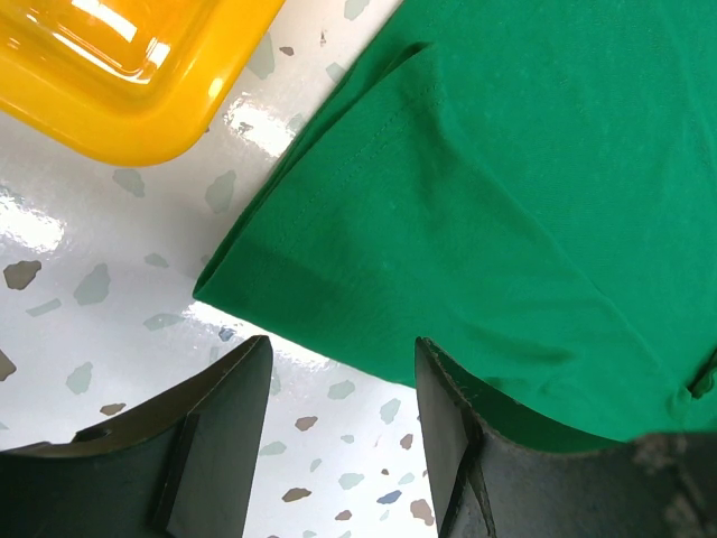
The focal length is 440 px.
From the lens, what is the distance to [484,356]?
24.8 centimetres

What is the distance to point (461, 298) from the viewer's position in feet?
0.744

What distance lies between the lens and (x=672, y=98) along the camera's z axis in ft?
0.804

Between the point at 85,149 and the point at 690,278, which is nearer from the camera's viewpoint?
the point at 85,149

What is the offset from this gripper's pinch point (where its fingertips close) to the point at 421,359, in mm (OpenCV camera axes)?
(25, 1, -18)

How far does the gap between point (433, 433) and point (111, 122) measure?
10.3 cm

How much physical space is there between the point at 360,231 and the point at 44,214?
0.378 feet

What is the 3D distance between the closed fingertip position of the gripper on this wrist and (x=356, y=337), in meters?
0.060

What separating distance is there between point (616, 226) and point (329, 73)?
0.195 meters

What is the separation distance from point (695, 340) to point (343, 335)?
0.304 m

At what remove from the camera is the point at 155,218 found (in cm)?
15.9

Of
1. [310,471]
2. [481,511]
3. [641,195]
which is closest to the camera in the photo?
[481,511]

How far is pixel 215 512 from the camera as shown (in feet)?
0.299

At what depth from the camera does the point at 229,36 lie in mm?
96

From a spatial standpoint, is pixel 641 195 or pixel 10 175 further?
pixel 641 195

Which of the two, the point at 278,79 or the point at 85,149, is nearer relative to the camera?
the point at 85,149

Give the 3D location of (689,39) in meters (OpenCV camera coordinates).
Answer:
(0.177, -0.127, 0.236)

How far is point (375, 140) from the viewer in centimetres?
18.0

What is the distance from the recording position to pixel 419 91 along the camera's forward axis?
17.7 cm

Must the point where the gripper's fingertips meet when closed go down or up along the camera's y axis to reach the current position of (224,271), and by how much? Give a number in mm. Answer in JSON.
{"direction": "up", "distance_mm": 25}

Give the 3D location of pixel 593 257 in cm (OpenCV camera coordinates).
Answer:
(13.6, -0.9, 26.0)

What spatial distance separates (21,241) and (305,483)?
168 mm

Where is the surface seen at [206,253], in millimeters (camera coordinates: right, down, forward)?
(-62, -7, 170)

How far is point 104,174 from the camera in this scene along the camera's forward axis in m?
0.148

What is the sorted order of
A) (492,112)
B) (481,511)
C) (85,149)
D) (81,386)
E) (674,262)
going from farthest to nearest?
1. (674,262)
2. (492,112)
3. (81,386)
4. (85,149)
5. (481,511)

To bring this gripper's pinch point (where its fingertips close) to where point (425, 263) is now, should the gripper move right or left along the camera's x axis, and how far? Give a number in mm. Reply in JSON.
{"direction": "right", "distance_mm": 37}
